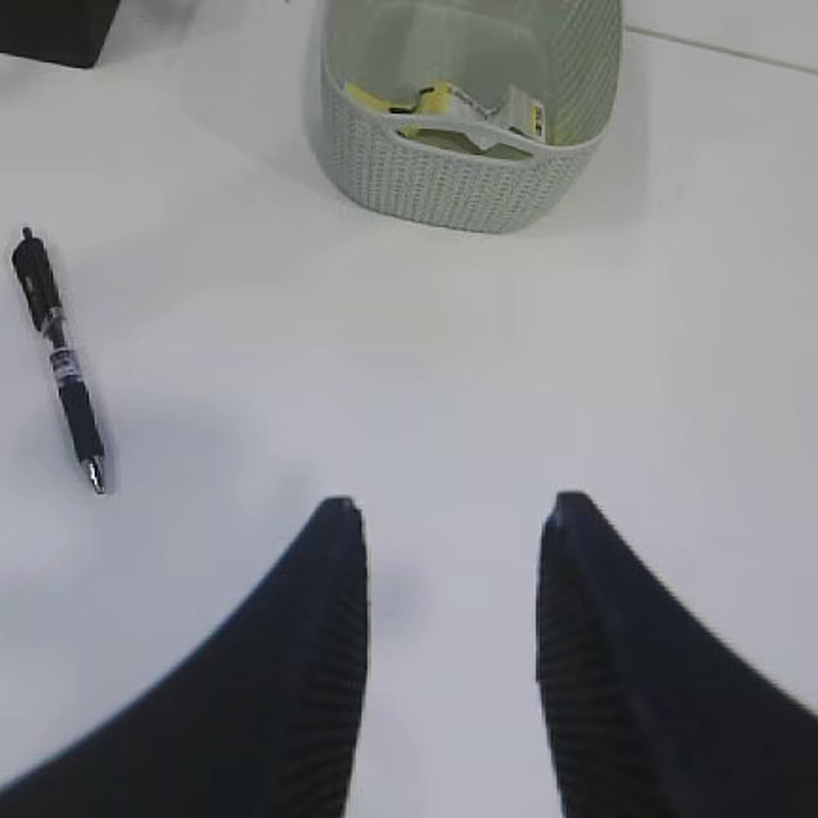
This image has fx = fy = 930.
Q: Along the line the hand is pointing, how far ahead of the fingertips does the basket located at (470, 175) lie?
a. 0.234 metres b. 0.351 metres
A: b.
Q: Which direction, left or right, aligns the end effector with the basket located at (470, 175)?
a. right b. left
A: a.
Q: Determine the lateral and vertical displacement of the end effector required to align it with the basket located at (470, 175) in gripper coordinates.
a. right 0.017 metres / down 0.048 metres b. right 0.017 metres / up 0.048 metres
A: a.
